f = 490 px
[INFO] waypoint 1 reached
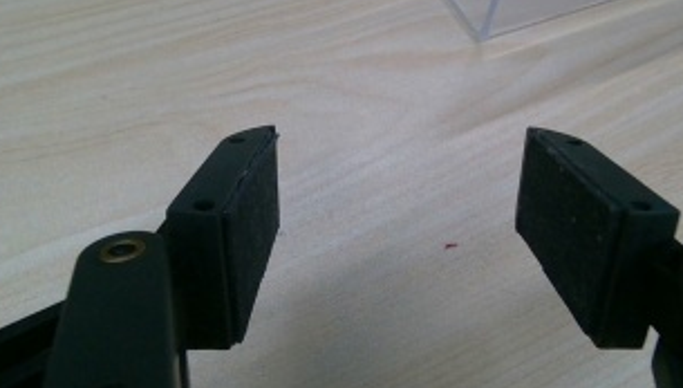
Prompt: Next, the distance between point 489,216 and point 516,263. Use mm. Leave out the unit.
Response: 15

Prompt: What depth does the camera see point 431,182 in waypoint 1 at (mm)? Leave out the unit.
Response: 144

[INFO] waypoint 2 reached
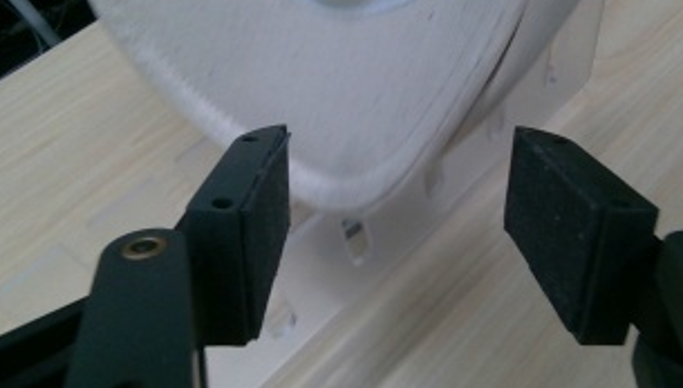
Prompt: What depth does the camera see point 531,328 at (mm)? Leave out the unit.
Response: 187

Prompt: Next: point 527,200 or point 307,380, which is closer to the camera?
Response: point 527,200

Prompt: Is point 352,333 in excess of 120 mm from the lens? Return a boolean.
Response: True

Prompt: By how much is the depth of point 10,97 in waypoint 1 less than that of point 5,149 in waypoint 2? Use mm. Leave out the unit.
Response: 185

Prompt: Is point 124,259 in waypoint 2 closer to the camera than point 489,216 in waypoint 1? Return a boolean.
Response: True

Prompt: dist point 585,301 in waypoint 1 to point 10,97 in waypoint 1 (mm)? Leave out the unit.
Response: 171

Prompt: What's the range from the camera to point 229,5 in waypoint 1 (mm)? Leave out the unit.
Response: 177

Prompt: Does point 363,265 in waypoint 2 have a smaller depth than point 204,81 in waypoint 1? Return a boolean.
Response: False

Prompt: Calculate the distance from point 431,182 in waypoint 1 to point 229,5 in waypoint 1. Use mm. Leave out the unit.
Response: 100

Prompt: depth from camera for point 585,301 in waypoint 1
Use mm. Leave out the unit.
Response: 80

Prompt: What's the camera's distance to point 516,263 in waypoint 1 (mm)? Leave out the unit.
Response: 133

